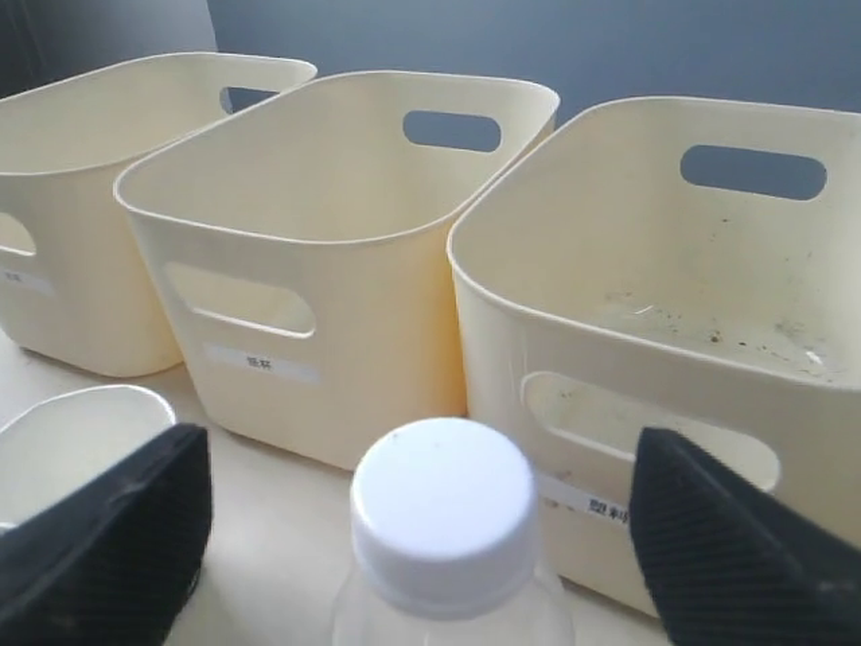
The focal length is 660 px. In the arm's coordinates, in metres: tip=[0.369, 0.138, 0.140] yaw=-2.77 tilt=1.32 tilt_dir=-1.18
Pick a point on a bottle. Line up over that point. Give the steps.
Bottle: at (450, 571)
Where the gripper would land: (431, 530)
Offset right in the picture ≈ 0.003 m
Offset up in the picture ≈ -0.006 m
Picture right, in the arm's axes = (cos(yaw), sin(yaw)) = (cos(-2.77), sin(-2.77)) = (-0.932, -0.363)
Picture up, in the arm's axes = (-sin(yaw), cos(yaw)) = (0.363, -0.932)
Move = offset right * picture right + offset up * picture up = 0.003 * (-0.932, -0.363) + (-0.006) * (0.363, -0.932) = (-0.005, 0.005) m
Target = tip + move = (0.369, 0.138) + (-0.005, 0.005) = (0.364, 0.143) m
Length of the move = sqrt((-0.005)^2 + 0.005^2) = 0.007 m
Lined up already (within 0.02 m)? 0.007 < 0.02, so yes
